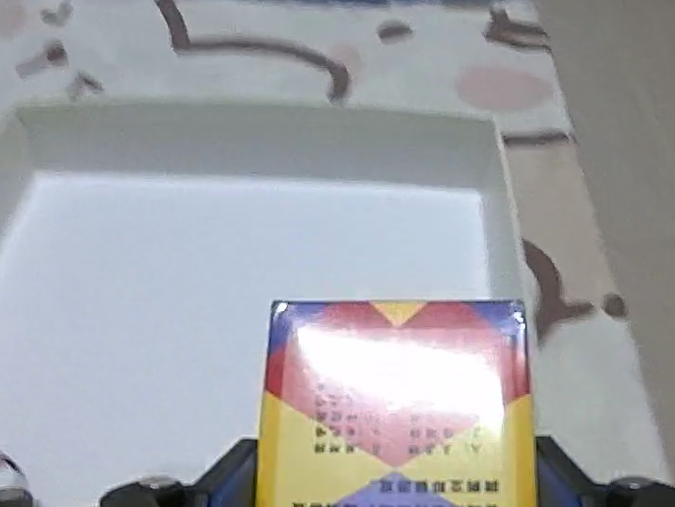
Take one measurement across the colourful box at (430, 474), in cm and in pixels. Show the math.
True size: about 5.1 cm
Opposite edges: (257, 474), (535, 474)
Size in pixels = 535 - 257 = 278 px
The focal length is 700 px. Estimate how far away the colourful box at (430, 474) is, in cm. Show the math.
Depth = focal length * true size / size in pixels = 700 * 5.1 / 278 = 12.8 cm
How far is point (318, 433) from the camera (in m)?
0.13
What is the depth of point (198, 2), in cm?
47.1
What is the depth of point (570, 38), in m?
0.53
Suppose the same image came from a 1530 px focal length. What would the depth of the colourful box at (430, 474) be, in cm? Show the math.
Depth = focal length * true size / size in pixels = 1530 * 5.1 / 278 = 28.1 cm
